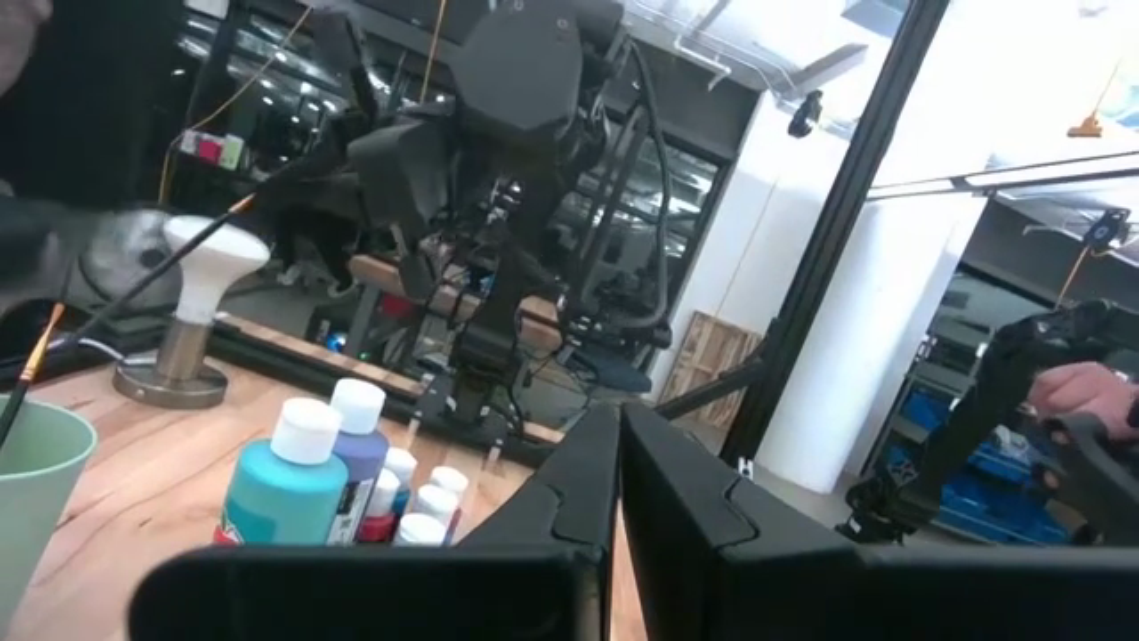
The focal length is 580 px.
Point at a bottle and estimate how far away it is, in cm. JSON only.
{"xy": [290, 478], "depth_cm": 25.9}
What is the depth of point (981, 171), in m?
3.05
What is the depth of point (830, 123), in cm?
410.7
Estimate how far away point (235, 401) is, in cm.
61.9
